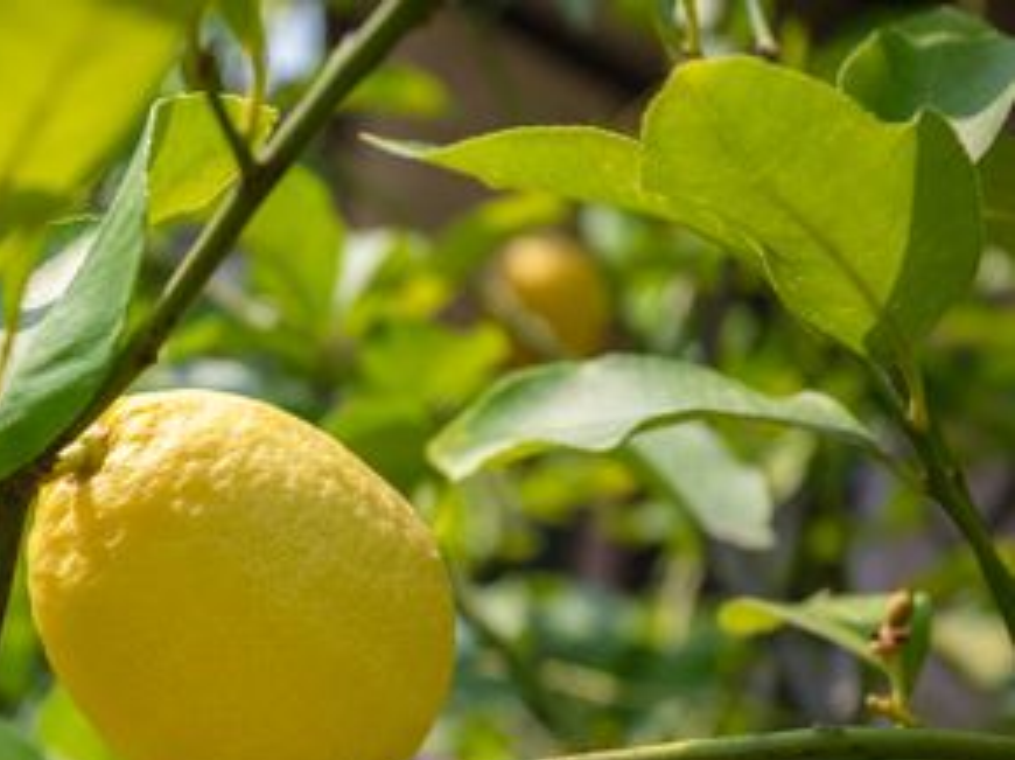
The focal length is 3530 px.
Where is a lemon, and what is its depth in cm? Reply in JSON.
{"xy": [239, 600], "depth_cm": 63.1}
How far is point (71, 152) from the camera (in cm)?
52.4
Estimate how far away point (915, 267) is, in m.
0.68
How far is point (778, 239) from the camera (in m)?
0.68
